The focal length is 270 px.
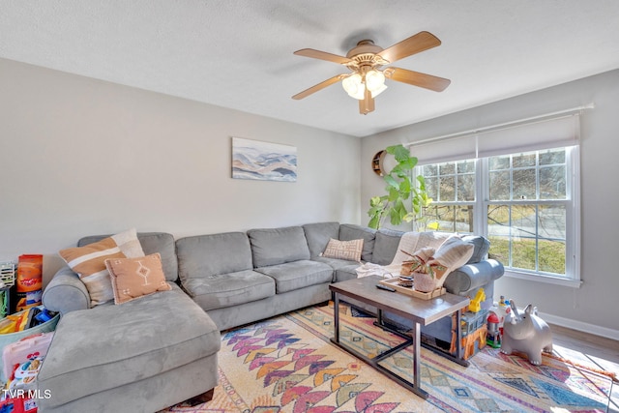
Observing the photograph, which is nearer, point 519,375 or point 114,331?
point 114,331

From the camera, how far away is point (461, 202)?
348 cm

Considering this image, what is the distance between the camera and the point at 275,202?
3730mm

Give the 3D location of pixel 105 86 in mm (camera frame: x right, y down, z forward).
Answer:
(-1922, -1132, 2566)

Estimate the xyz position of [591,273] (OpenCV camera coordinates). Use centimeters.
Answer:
(261, 62, 252)

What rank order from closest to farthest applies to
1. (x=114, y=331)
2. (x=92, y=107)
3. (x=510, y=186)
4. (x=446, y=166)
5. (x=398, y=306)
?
(x=114, y=331) → (x=398, y=306) → (x=92, y=107) → (x=510, y=186) → (x=446, y=166)

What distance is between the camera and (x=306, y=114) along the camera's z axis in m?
3.51

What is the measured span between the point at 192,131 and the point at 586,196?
13.2ft

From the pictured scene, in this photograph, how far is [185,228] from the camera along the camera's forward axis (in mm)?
3037

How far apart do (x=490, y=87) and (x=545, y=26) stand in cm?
98

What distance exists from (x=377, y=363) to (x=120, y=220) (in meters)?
2.64

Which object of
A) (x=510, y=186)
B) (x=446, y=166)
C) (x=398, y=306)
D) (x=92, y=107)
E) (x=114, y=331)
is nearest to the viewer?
(x=114, y=331)

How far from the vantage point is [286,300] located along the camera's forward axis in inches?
110

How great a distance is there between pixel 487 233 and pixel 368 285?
6.47 ft

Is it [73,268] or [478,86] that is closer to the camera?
[73,268]

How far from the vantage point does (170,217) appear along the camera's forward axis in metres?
2.94

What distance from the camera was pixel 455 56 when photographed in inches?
84.1

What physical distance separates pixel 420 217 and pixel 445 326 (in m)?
2.02

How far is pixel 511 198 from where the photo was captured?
3.07 m

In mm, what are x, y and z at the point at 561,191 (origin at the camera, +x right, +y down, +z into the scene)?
(2531, -155, 2730)

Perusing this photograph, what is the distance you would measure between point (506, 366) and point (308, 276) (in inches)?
69.2

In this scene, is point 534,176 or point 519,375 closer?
point 519,375

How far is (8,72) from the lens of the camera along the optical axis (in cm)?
218
